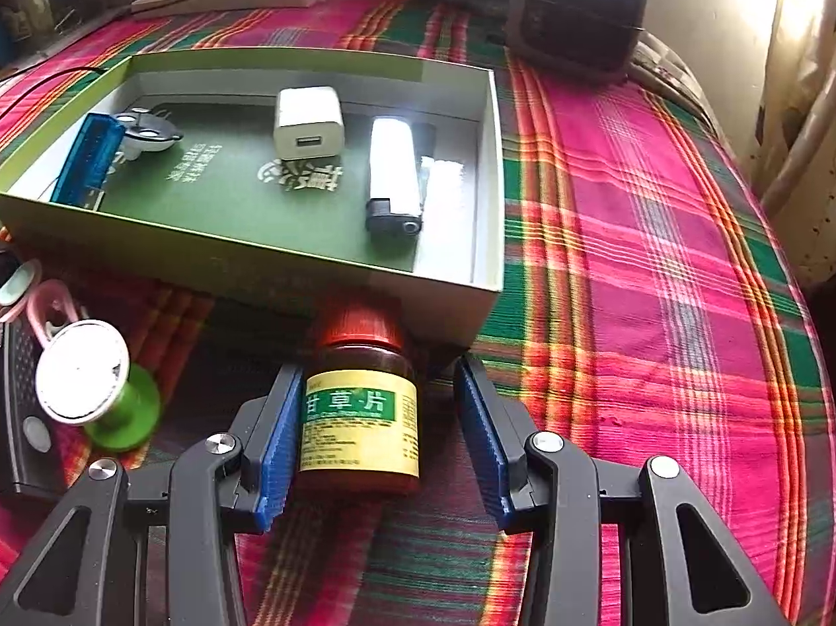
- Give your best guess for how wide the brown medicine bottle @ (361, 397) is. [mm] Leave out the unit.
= 29
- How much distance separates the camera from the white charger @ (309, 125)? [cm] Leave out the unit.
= 18
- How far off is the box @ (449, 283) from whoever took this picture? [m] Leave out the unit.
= 0.11
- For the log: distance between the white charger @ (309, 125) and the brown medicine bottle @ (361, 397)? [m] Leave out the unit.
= 0.13
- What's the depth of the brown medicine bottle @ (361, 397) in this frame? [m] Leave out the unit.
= 0.09
